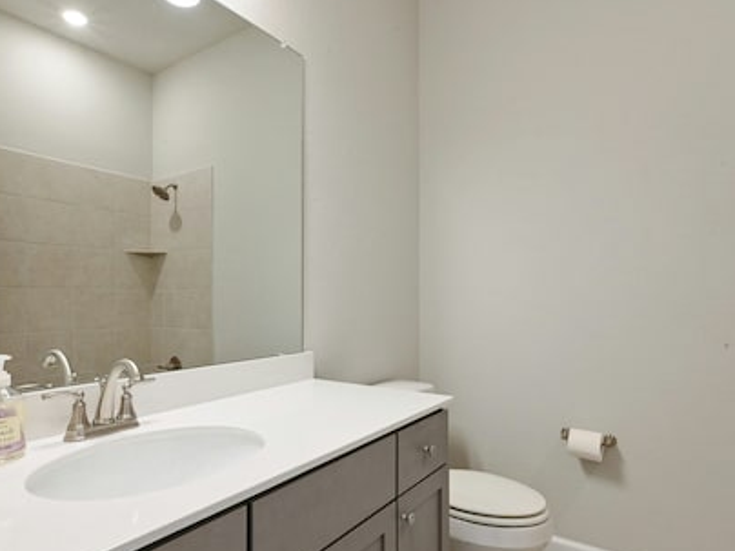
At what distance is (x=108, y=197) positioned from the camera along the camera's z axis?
1.09m

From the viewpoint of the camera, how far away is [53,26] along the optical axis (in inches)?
40.0

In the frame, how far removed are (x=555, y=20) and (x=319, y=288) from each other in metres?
1.44

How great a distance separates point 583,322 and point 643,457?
523 millimetres

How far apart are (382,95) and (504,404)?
55.7 inches

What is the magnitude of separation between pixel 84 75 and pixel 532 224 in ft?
5.30

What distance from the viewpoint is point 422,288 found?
2.26m

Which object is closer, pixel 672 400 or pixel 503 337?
pixel 672 400

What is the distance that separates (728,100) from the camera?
5.32ft

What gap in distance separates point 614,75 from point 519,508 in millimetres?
1586

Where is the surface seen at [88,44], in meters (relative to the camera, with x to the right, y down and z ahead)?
(-0.64, -0.52, 1.08)

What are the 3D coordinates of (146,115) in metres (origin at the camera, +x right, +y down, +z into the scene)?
(-0.55, -0.39, 1.17)

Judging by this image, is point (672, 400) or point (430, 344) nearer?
point (672, 400)

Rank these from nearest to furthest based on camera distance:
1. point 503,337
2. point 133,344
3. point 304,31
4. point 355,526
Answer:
point 355,526
point 133,344
point 304,31
point 503,337

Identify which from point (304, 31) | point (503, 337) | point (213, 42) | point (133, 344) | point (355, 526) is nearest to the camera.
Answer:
point (355, 526)

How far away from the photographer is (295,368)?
1515mm

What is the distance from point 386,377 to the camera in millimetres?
2003

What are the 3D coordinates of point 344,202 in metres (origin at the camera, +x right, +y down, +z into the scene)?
(-0.09, -0.27, 1.80)

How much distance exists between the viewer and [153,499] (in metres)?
0.64

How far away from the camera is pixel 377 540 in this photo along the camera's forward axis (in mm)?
979

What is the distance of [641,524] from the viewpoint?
5.59ft

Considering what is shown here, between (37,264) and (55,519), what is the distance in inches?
22.7

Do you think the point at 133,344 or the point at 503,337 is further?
the point at 503,337
